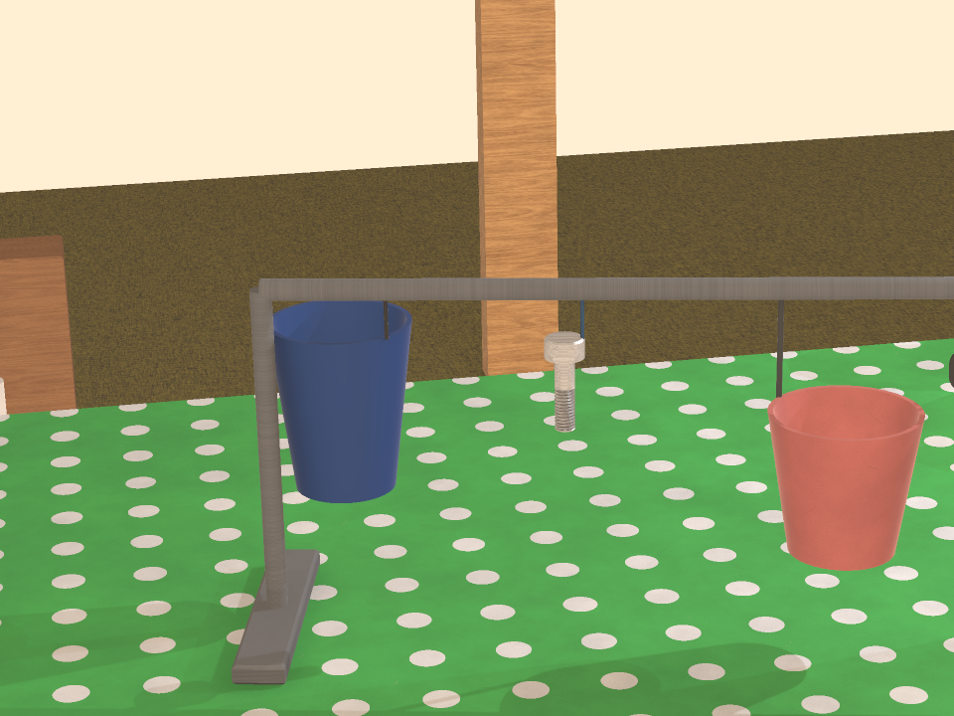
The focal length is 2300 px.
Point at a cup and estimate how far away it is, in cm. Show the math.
Position in the image: (342, 395)
Edges: (280, 401), (403, 401)
Apparent size = 403 − 280 = 123 px
Physical size ≈ 7.1 cm
Distance from the camera = focal length × physical size / apparent size = 2300 × 7.1 / 123 = 132.8 cm
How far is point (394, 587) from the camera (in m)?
1.401
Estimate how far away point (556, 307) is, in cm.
439.8
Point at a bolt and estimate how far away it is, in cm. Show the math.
Position in the image: (564, 361)
Edges: (563, 331), (563, 432)
Apparent size = 432 − 331 = 101 px
Physical size ≈ 5.8 cm
Distance from the camera = focal length × physical size / apparent size = 2300 × 5.8 / 101 = 132.1 cm
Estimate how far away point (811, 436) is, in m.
1.235
